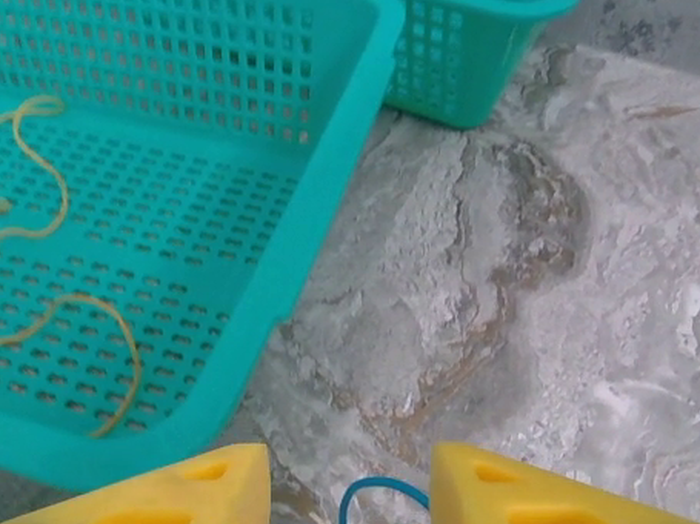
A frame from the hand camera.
Question: Give an estimate of the distance between the surface at (417, 512) and the surface at (419, 377).
Answer: Estimated: 2.4 inches.

Question: In this image, which is closer: the surface at (250, 507) or the surface at (310, 498)?
Answer: The surface at (250, 507).

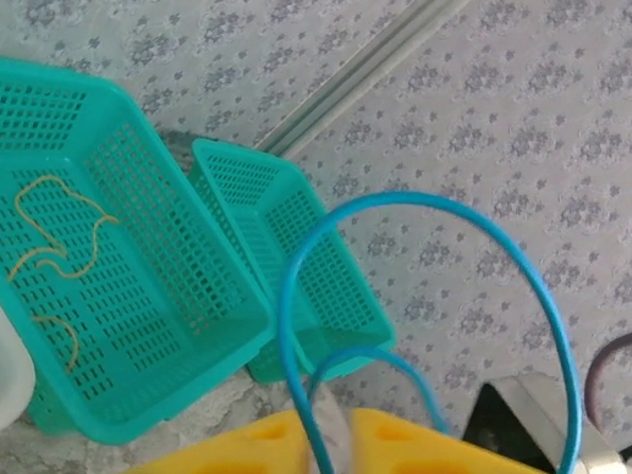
Question: Give an estimate of the distance between the surface at (110, 16) and the teal basket at (170, 230).
Answer: Estimated: 9.0 inches.

Question: In this image, which is closer: the surface at (202, 360) or the teal basket at (170, 230)?
Answer: The surface at (202, 360).

